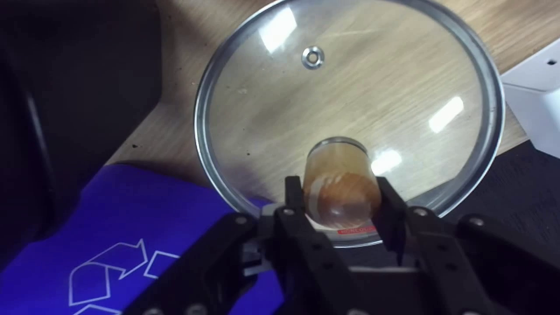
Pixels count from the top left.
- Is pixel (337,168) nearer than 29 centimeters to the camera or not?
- Yes.
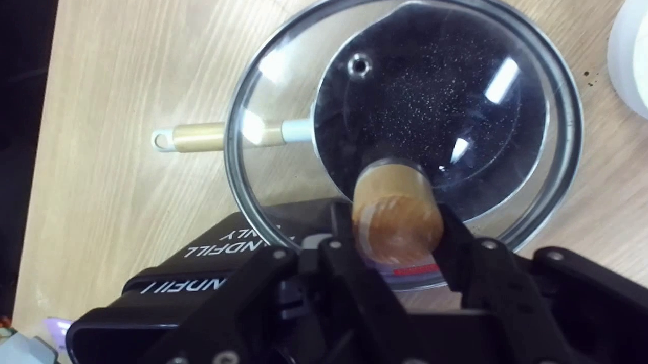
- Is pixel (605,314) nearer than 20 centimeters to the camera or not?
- Yes.
